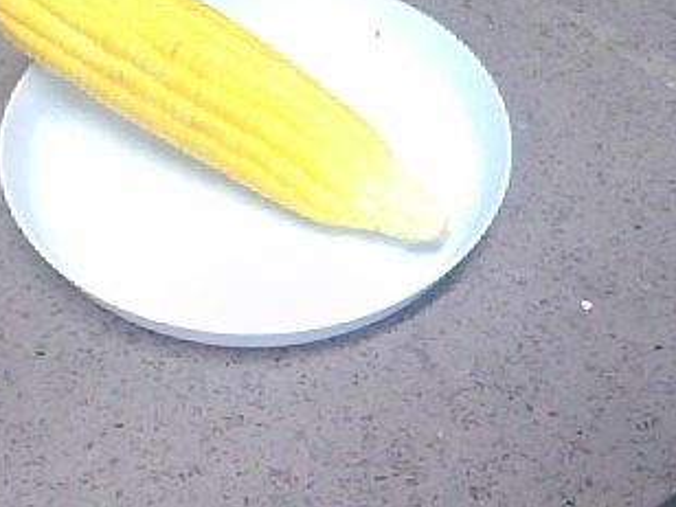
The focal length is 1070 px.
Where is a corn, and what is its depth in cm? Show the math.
Location: (156, 53)
Opposite edges: (188, 153), (258, 41)
Apparent span = √((258 − 188)² + (153 − 41)²) = 132 px
Actual span ≈ 4.4 cm
Depth = focal length × actual span ÷ apparent span = 1070 × 4.4 ÷ 132 = 35.7 cm
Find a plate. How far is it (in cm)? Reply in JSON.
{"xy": [156, 235], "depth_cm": 38.0}
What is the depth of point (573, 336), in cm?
36.0
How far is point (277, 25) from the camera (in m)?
0.439
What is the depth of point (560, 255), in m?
0.379
